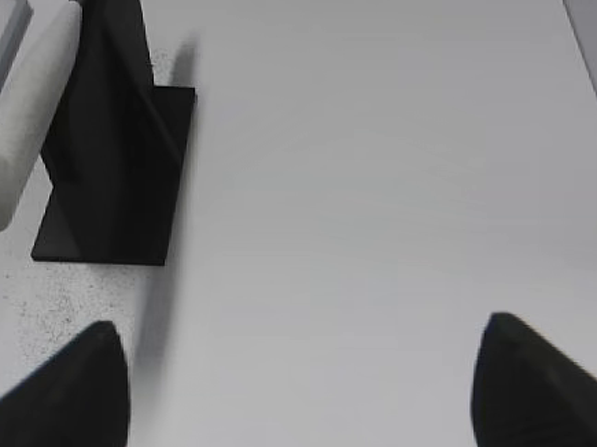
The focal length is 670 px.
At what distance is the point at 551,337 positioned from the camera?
1.273 feet

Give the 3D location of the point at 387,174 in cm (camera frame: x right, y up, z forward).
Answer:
(6.1, 3.3, 46.0)

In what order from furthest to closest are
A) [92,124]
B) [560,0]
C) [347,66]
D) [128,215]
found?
[560,0]
[347,66]
[128,215]
[92,124]

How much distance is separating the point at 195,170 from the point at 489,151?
0.207 m

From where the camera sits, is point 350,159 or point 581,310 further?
point 350,159

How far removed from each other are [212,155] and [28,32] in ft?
0.652

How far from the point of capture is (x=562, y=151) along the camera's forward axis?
479 millimetres

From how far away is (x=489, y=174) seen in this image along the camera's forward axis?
18.24 inches

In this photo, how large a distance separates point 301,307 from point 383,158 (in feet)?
0.441

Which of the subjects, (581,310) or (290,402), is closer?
(290,402)

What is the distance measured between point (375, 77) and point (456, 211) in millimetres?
139

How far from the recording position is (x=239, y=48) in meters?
0.537

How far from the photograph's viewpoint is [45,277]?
0.402 meters

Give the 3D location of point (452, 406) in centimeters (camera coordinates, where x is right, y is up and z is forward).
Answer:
(8.3, -9.9, 36.1)

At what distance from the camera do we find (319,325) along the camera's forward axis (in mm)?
388

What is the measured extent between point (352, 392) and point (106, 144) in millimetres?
193

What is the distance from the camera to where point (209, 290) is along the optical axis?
0.401m

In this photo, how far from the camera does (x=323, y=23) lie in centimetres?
56.1

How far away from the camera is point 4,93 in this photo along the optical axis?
0.284 metres

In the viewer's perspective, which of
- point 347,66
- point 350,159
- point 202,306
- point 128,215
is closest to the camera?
point 202,306

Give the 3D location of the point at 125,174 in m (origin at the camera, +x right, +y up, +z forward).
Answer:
(-0.108, 0.030, 0.423)

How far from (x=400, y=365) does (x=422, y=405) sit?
0.98 inches
